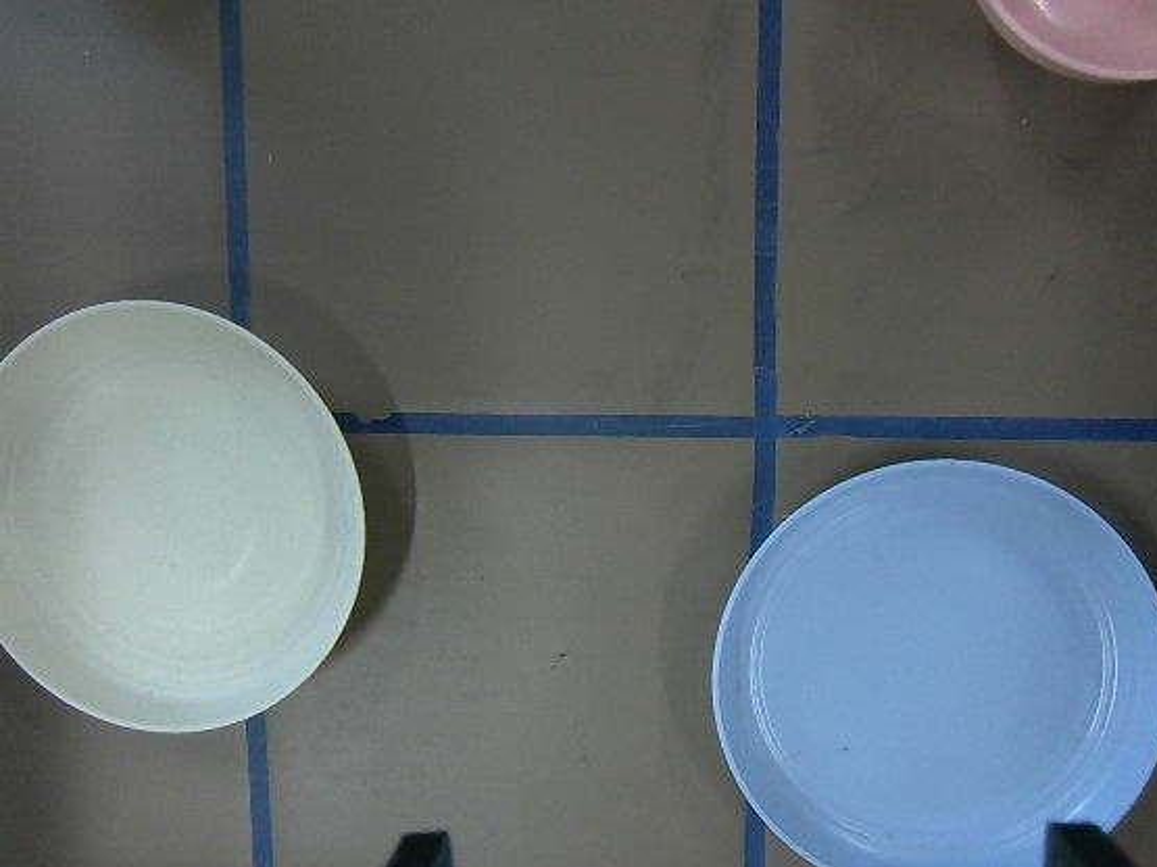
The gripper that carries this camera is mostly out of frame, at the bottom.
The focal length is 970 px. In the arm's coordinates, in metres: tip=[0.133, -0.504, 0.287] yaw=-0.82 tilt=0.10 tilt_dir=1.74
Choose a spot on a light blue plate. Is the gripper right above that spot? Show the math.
Light blue plate: at (943, 655)
Going straight down, the gripper lands at: (750, 592)
Gap right in the picture ≈ 0.087 m
Gap up in the picture ≈ -0.032 m
Picture right, in the arm's axes = (cos(yaw), sin(yaw)) = (cos(-0.82), sin(-0.82)) = (0.682, -0.731)
Picture up, in the arm's axes = (-sin(yaw), cos(yaw)) = (0.731, 0.682)
Move = gap right × picture right + gap up × picture up = 0.087 × (0.682, -0.731) + (-0.032) × (0.731, 0.682) = (0.036, -0.085) m
Goal = tip + move = (0.133, -0.504) + (0.036, -0.085) = (0.169, -0.589) m
Distance to move = √(0.036² + (-0.085)²) = 0.092 m
Lined up (within 0.02 m)? 0.092 ≥ 0.02, so no
